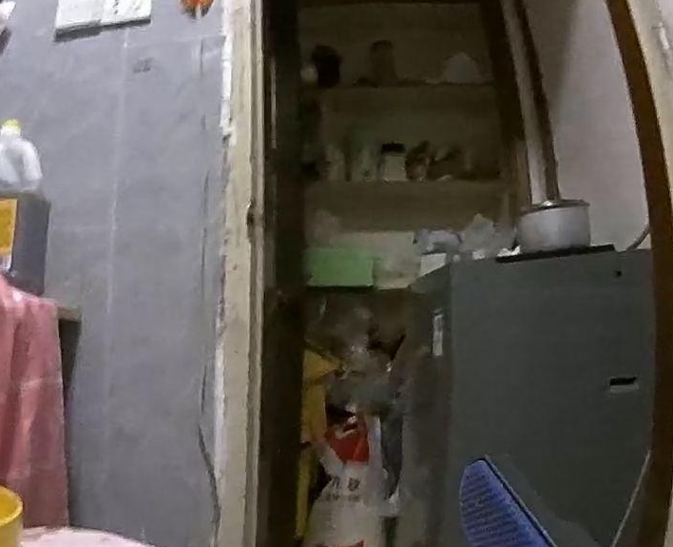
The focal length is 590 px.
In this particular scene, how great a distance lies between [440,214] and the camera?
2136 mm

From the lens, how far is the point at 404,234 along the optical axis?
213.5 cm

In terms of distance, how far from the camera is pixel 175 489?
2.446ft

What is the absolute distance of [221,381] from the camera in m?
0.769

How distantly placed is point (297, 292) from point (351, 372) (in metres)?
0.296

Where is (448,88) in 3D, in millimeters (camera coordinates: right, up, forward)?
(443, 687, 2121)

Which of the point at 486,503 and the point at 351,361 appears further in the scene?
the point at 351,361

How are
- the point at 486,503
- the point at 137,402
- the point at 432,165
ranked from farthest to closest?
the point at 432,165, the point at 137,402, the point at 486,503

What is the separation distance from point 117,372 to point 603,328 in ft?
3.087

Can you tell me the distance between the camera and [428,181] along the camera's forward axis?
6.863 feet

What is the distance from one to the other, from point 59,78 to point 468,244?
5.278ft

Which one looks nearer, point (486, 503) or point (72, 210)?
point (486, 503)

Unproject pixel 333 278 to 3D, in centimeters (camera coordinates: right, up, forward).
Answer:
(-1.1, -1.5, 191.6)

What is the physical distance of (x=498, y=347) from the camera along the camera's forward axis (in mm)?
1117

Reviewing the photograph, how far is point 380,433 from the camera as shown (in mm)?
1680

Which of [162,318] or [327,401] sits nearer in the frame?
[162,318]

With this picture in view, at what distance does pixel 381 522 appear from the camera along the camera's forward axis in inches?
62.64

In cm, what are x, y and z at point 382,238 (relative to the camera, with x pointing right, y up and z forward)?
(16.9, 12.7, 213.0)

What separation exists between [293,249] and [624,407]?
1017 millimetres

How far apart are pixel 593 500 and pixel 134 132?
3.649 ft

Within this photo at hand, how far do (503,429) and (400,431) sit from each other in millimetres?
560

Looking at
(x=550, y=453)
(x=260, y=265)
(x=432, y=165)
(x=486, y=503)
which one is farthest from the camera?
(x=432, y=165)

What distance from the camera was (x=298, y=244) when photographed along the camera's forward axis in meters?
1.755
